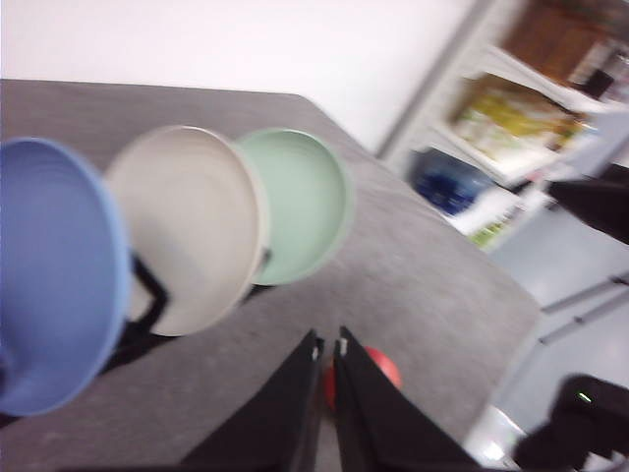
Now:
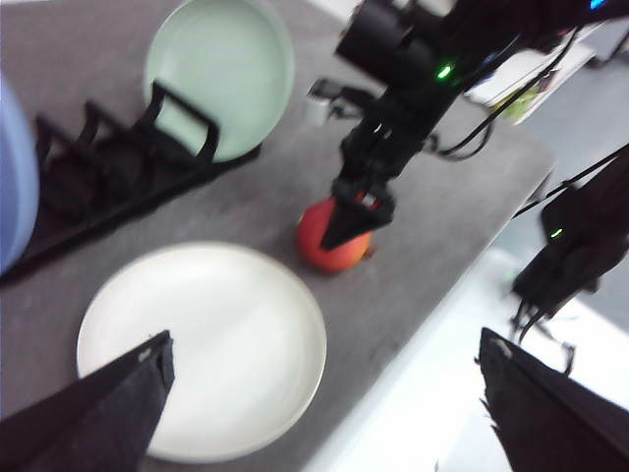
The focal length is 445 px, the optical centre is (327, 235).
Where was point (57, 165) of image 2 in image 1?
hidden
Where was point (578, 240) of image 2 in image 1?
[590, 425]
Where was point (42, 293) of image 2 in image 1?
[73, 419]
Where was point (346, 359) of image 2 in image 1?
out of view
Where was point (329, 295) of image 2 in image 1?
hidden
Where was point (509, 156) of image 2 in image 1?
[503, 307]
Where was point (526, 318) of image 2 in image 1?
out of view
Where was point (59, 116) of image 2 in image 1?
hidden
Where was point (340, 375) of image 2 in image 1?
out of view
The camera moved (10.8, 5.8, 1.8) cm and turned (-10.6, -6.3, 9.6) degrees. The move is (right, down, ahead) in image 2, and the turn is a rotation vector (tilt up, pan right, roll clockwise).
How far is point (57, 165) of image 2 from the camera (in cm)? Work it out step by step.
Match in image 1: hidden, so can't triangulate
Depth by eye ≈ 48.6 cm
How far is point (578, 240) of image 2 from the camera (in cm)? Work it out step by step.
Match in image 1: (590, 425)
Lens distortion: small
Without the rotation = (590, 425) rotated by (10.6, 6.3, -9.6) degrees = (667, 294)
Disparity in x = 667 − 578 = 89 px
Pixels from centre = 667 − 327 = 340 px
Depth = (focal length × move right − pixels from centre × move ahead) ÷ disparity = (445 × 10.8 − 340 × 1.8) ÷ 89 = (4806 − 612) ÷ 89 = 4194 ÷ 89 = 47.1 cm
